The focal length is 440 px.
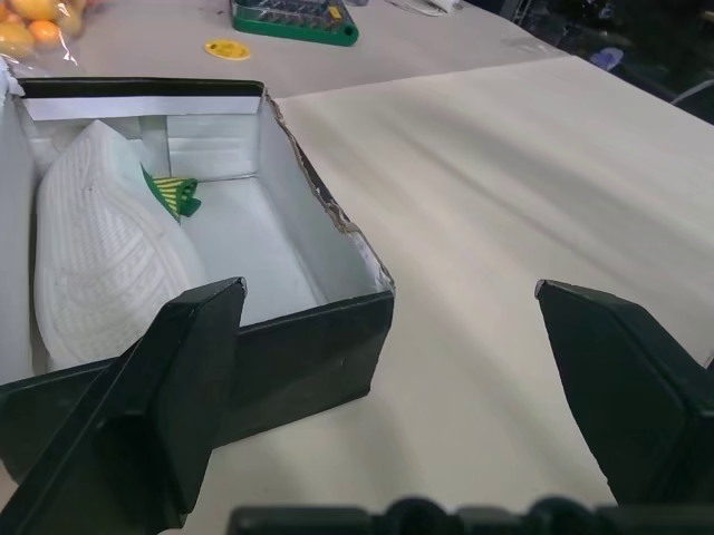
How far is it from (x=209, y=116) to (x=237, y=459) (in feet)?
0.633

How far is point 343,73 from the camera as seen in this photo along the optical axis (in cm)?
46.4

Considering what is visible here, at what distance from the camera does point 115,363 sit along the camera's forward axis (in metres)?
0.066

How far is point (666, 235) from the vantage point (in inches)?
14.60

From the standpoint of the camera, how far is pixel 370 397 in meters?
0.208

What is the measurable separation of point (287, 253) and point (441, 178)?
0.539ft

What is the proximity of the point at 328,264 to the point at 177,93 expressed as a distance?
0.437ft

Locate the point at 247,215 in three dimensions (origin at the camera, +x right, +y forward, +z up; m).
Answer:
(-0.068, 0.274, 0.035)

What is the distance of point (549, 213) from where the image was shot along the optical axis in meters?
0.357

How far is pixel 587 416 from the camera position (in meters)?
0.080

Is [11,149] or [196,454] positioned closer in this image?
[196,454]

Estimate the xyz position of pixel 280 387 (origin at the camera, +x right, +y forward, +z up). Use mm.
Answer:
(-29, 167, -44)

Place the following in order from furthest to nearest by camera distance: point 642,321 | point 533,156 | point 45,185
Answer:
point 533,156, point 45,185, point 642,321

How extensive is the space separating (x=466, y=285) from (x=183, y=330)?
0.228 m

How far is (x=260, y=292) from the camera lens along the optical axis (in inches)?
9.23

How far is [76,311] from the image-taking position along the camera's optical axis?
6.86 inches

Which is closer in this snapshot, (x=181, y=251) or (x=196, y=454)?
(x=196, y=454)

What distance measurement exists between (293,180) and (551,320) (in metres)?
0.177

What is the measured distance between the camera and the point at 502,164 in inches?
15.66

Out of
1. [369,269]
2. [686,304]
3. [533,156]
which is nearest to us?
[369,269]

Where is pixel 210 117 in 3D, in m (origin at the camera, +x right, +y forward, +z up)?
(-0.087, 0.261, 0.092)

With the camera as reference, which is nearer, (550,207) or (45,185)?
(45,185)

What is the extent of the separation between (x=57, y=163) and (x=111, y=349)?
0.115 m
